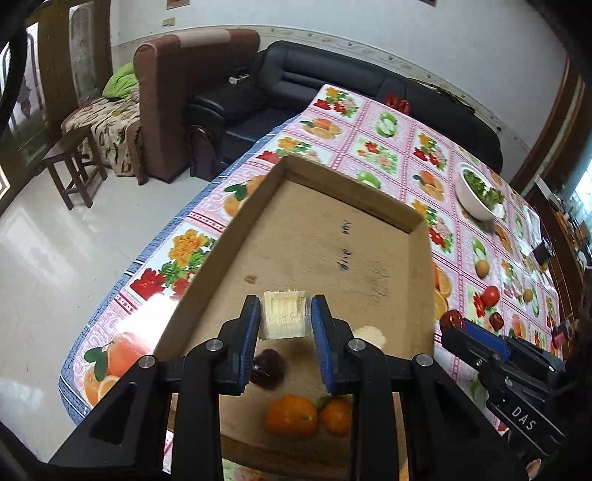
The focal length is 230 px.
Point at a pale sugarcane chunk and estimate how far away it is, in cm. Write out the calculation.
Position in the image: (284, 314)
Edges: (283, 290), (285, 339)
Span in the image = √((285 − 283)² + (339 − 290)²) = 49 px
Actual span ≈ 2.6 cm
Distance from the camera = focal length × actual span ÷ span in the image = 230 × 2.6 ÷ 49 = 12.2 cm
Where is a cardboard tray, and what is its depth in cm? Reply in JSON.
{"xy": [236, 226], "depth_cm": 20.8}
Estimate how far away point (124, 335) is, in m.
0.149
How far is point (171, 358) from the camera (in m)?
0.142
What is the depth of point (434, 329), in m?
0.168
